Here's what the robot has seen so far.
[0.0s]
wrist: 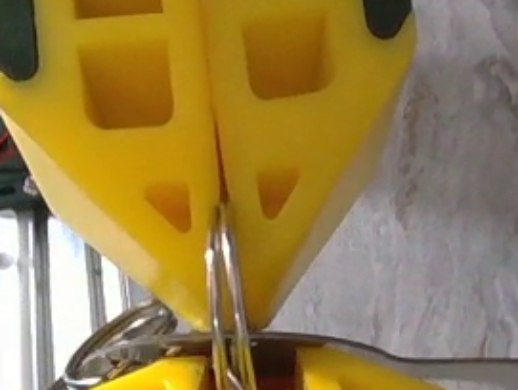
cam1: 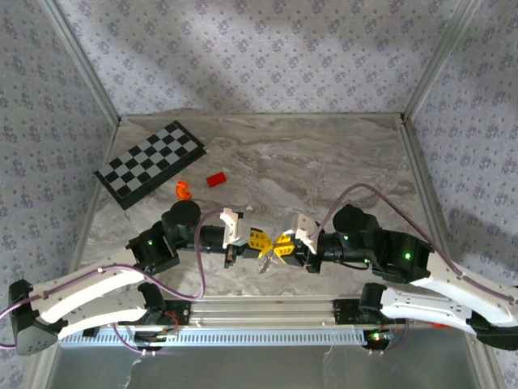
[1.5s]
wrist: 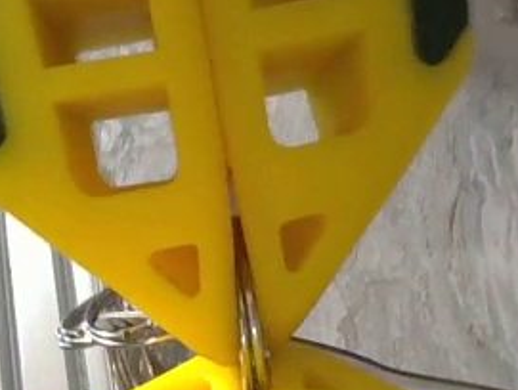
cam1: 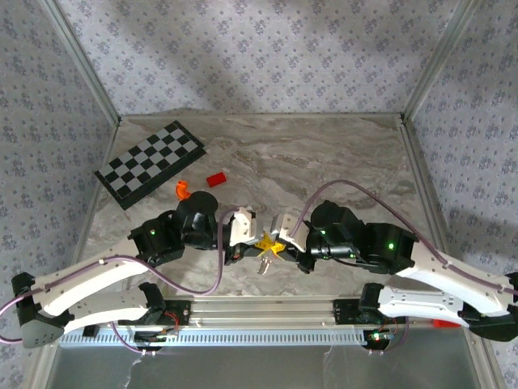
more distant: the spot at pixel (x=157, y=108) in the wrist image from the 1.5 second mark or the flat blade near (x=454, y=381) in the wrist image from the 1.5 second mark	flat blade near (x=454, y=381) in the wrist image from the 1.5 second mark
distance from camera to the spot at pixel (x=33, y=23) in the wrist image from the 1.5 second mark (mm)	65
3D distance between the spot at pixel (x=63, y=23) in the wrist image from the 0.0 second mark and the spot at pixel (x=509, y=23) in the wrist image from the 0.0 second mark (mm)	516
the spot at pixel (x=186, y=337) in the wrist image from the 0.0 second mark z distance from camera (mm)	93
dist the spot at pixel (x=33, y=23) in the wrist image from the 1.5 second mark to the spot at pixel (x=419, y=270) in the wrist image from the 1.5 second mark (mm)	330
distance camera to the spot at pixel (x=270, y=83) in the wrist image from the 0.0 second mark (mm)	95
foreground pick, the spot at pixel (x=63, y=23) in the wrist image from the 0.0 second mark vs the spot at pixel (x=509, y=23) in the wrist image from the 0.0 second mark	spot at pixel (x=63, y=23) in the wrist image from the 0.0 second mark
